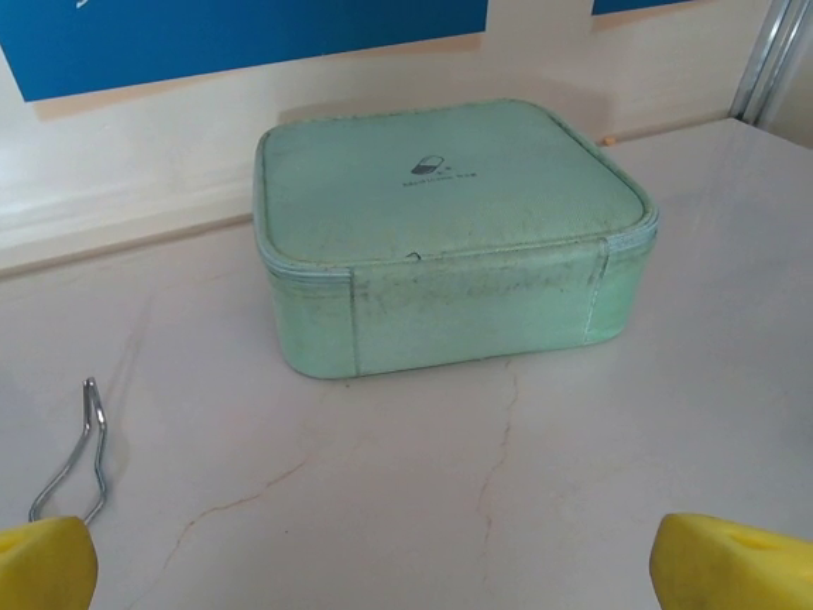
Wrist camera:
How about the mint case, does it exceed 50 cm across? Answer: No
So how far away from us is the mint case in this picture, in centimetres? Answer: It's about 34.0 cm away.
